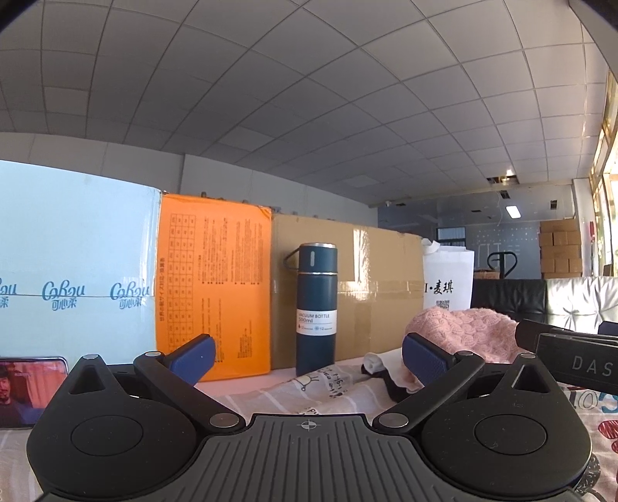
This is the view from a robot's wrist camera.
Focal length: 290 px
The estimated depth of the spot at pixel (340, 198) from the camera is 5.8 metres.
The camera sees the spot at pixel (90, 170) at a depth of 2.8 metres.
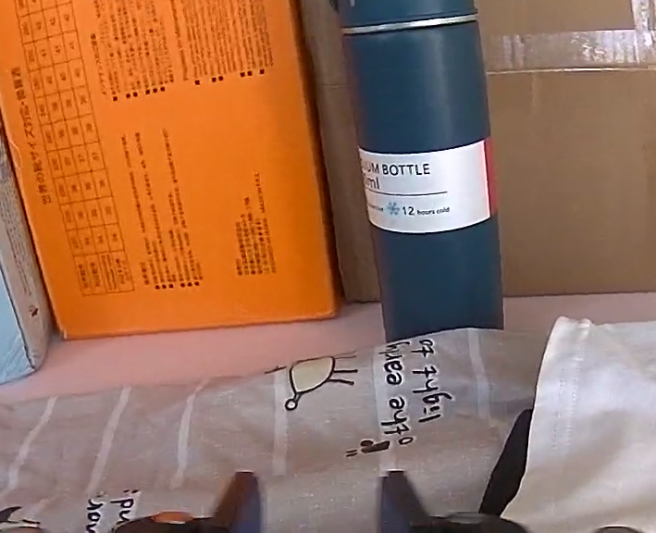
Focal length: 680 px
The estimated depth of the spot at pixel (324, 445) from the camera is 0.3 metres.
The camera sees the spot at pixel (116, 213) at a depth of 0.4 metres.
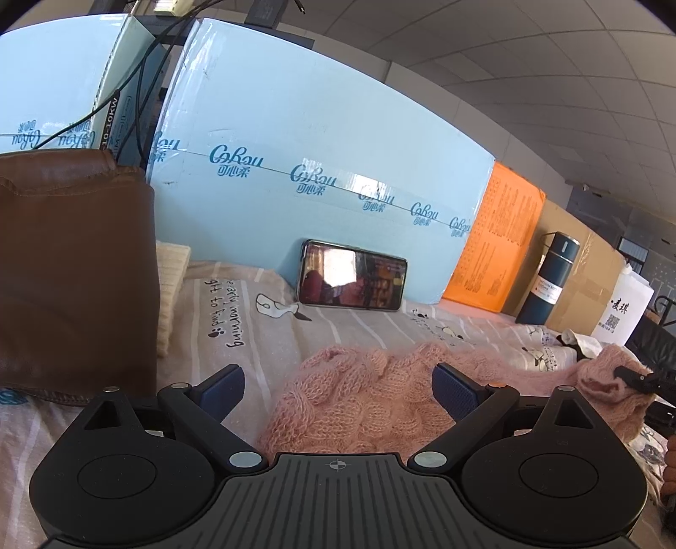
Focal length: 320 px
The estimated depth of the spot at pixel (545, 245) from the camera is 0.6 metres.
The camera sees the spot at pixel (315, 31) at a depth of 3.0 metres.
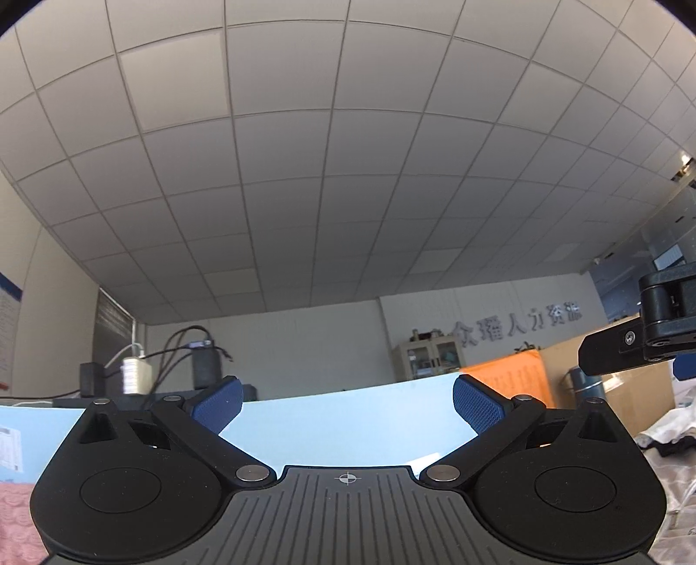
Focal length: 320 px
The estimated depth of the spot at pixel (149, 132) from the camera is 1.5 metres.
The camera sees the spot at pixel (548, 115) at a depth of 1.9 metres.
